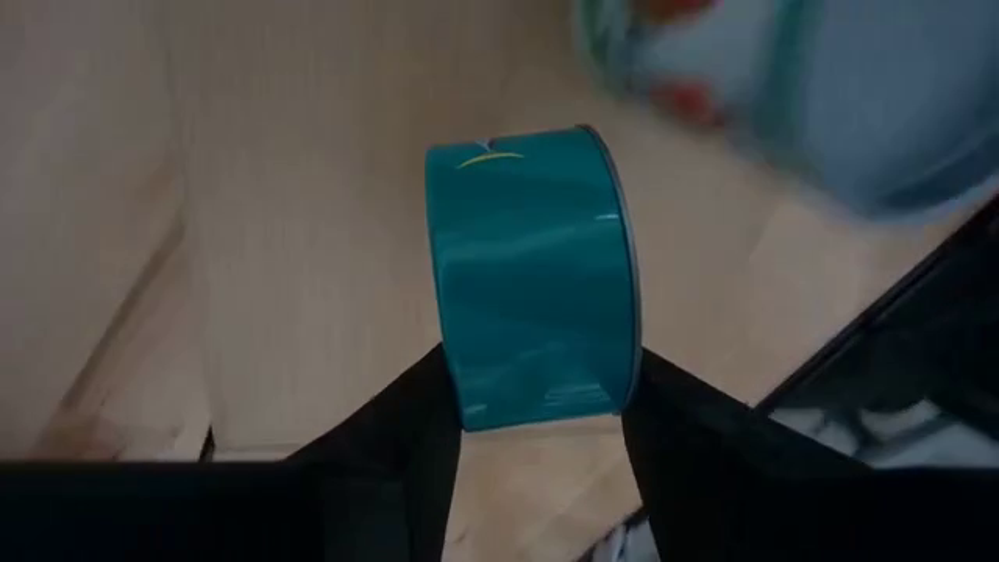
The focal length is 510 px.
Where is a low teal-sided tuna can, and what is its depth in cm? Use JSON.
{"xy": [536, 273], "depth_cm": 9.0}
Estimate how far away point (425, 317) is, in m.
0.189
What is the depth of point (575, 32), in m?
0.153
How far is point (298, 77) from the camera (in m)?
0.139
